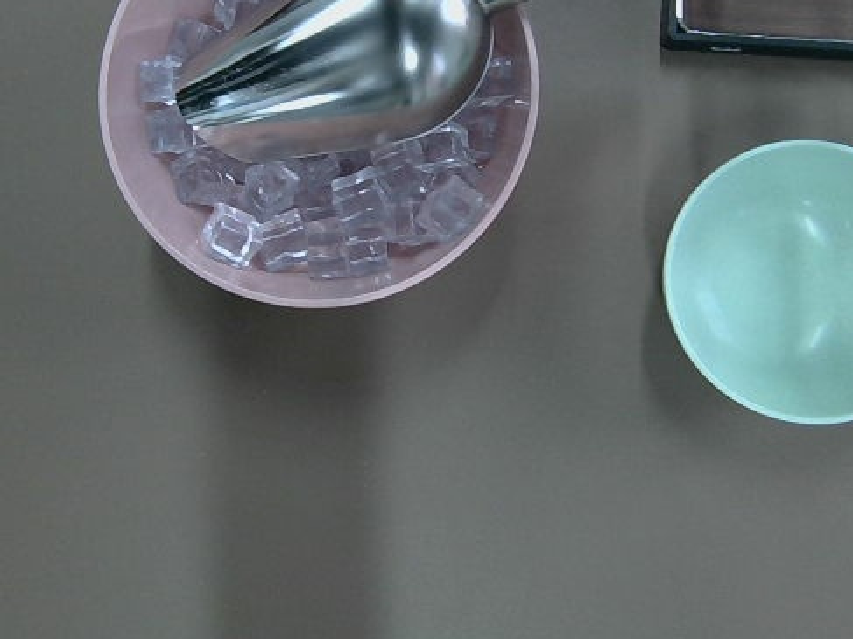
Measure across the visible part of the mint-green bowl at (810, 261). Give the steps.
True size ≈ 13.5 cm
Edge pixels: (808, 140), (808, 422)
Size in pixels = 422 - 140 = 282 px
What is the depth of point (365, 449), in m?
0.44
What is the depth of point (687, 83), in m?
0.45
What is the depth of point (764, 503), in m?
0.43
